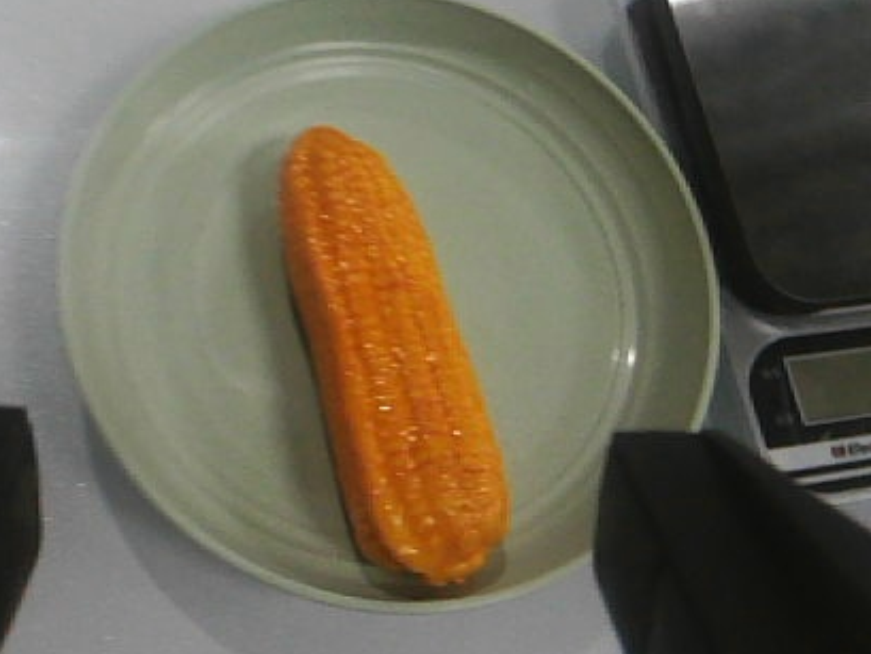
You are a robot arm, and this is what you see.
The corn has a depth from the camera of 28.2 cm.
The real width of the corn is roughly 4.3 cm.
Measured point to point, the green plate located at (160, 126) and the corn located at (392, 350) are 10.3 cm apart.
